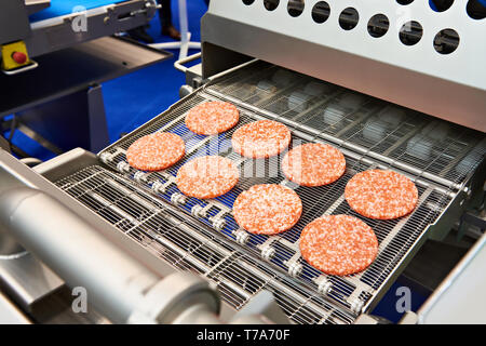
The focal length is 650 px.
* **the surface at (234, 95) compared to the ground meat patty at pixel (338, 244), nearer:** The ground meat patty at pixel (338, 244)
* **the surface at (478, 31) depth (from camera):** 84.9 centimeters
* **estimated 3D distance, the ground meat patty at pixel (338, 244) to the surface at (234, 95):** 39.8 centimeters
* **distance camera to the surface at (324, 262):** 85.5 centimeters
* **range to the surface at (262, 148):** 103.4 centimeters
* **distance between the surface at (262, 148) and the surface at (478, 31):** 36.2 centimeters
